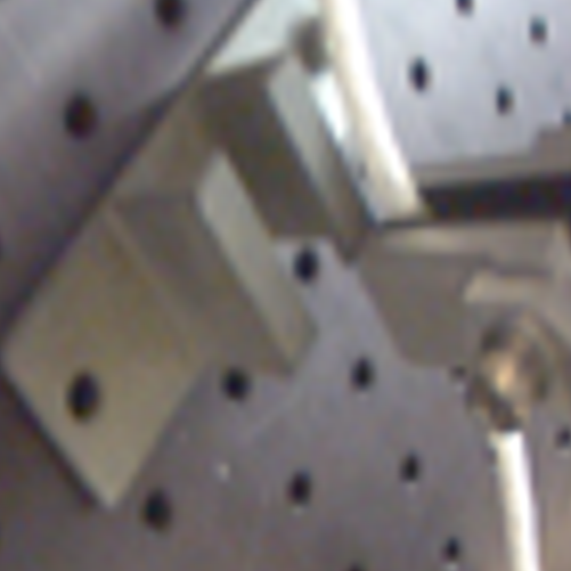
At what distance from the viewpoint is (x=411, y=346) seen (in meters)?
0.139

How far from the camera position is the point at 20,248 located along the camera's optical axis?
13.4 centimetres

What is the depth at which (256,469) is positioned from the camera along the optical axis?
0.550 feet

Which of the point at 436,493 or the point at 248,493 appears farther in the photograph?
the point at 436,493

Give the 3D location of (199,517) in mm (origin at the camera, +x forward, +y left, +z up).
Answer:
(159, 16, -33)

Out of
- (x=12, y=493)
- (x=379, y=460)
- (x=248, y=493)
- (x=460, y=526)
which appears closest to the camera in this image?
(x=12, y=493)

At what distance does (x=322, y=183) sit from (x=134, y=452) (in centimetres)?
4.7

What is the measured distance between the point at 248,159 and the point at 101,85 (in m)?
0.027

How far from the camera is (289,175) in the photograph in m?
0.143

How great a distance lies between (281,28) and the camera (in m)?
0.163

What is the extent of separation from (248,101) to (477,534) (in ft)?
0.392

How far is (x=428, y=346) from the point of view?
0.136 meters

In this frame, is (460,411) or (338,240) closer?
(338,240)

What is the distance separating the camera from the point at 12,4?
0.432 feet

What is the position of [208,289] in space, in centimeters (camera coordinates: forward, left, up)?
(13.7, 1.2, 0.0)

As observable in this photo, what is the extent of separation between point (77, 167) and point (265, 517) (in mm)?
65

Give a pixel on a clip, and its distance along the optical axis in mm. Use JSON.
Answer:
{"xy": [183, 281], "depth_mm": 140}

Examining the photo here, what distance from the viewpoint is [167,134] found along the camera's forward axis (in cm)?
14.4
